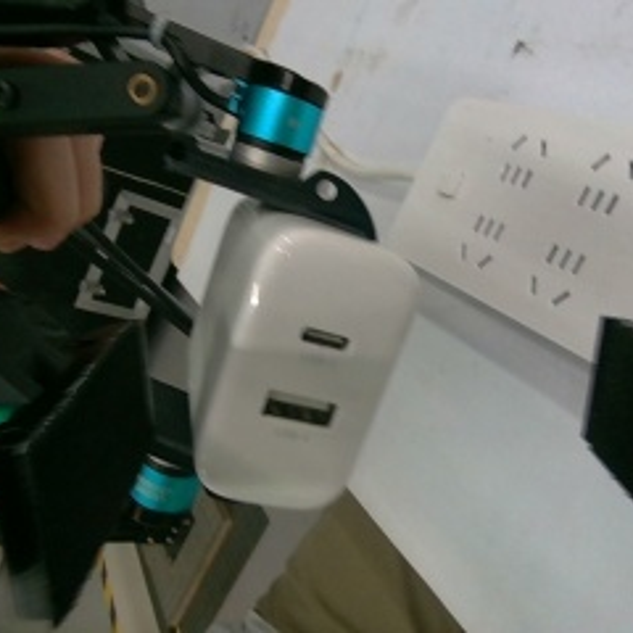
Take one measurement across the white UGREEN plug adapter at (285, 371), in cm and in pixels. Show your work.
Actual size ≈ 4.2 cm
Edges: (243, 499), (332, 231)
Size in the image = √((332 − 243)² + (499 − 231)²) = 282 px
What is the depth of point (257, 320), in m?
0.076
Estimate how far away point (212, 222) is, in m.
0.562
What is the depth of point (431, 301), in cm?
31.2
